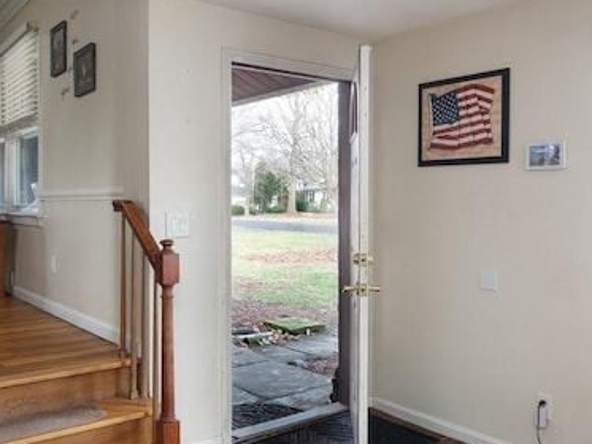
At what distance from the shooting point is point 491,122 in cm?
321

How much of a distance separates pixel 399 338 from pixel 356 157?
1.29 metres

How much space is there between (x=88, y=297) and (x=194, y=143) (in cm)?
129

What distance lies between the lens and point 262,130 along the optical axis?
7.94m

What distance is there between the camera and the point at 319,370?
4792mm

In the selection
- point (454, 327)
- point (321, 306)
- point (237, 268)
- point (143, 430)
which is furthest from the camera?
point (237, 268)

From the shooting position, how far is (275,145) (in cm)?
799

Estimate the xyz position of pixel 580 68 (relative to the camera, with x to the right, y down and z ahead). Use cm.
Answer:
(133, -72, 283)

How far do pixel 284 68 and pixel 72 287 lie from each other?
1.95m

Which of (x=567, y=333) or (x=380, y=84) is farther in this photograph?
(x=380, y=84)

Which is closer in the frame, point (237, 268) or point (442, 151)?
point (442, 151)

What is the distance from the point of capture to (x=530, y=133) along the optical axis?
3.05m

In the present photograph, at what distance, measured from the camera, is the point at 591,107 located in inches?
110

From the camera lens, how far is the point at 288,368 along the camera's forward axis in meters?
4.83

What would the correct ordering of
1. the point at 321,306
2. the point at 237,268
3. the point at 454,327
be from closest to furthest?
the point at 454,327
the point at 321,306
the point at 237,268

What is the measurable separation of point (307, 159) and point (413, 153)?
433cm

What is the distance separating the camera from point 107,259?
3.48 m

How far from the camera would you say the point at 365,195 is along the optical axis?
2.94 meters

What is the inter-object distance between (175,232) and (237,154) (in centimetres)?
502

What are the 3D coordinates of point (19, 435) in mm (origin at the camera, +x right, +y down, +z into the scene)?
(-1151, 888, 2544)

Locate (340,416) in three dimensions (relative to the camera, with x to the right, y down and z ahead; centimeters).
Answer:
(27, 120, 380)

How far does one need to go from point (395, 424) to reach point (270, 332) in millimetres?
2521
